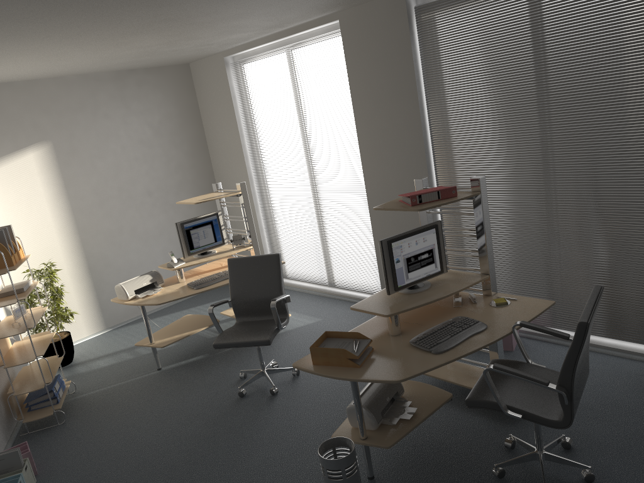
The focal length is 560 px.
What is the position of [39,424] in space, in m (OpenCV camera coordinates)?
(-2.41, 1.57, 4.77)

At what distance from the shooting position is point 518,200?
4.53 metres

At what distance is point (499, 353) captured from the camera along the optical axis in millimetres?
3984

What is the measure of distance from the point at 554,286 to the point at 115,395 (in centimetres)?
393

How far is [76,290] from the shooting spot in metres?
6.52

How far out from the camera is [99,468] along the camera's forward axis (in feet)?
13.1

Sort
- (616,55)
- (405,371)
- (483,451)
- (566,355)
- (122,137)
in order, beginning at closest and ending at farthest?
(566,355) → (405,371) → (483,451) → (616,55) → (122,137)

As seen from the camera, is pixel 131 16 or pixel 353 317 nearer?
pixel 131 16

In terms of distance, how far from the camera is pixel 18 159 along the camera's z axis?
6.02m

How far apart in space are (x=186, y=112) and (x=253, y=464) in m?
4.99

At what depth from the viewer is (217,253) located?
19.2ft

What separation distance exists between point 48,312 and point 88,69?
8.67 feet

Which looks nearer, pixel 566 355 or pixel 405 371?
pixel 566 355

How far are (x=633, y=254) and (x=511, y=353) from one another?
1198 mm

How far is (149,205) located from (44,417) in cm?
312

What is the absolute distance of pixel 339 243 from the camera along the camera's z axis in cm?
627

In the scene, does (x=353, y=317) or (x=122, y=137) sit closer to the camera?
(x=353, y=317)

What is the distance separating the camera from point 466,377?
13.2ft

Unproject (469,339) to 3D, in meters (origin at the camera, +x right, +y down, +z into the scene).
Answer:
(0.87, 0.58, 3.30)

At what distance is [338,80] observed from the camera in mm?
5736

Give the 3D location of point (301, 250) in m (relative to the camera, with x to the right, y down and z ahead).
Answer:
(-0.25, 0.11, 6.86)

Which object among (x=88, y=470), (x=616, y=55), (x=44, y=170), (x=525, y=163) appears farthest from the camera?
(x=44, y=170)

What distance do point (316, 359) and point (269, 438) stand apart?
1.02m
